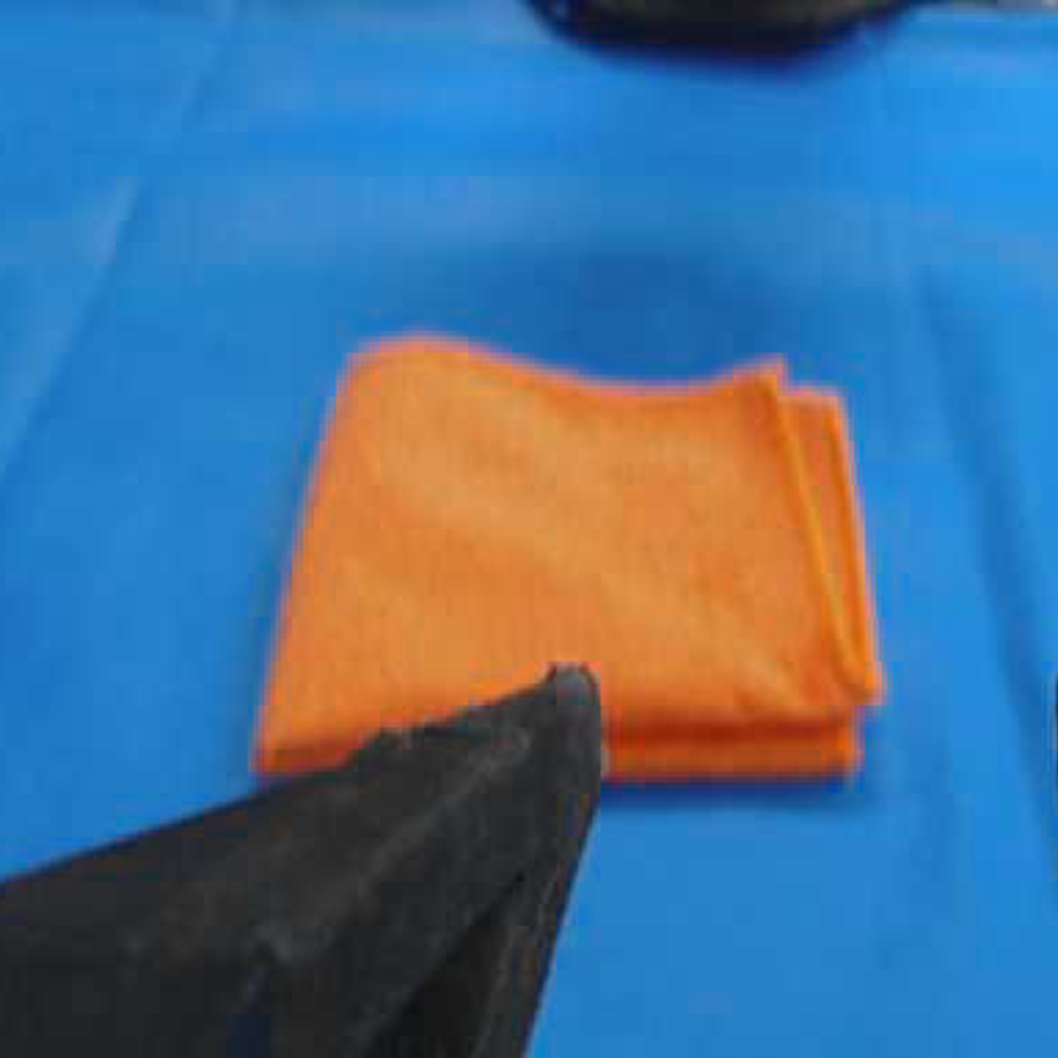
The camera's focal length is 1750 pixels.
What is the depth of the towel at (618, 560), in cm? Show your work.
True size ≈ 14.7 cm
Edges: (293, 555), (864, 564)
Apparent size = √((864 - 293)² + (564 - 555)²) = 571 px
Depth = focal length · true size / apparent size = 1750 · 14.7 / 571 = 45.1 cm
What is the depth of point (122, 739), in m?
0.420
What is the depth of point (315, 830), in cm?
11.2
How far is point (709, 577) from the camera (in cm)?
46.0
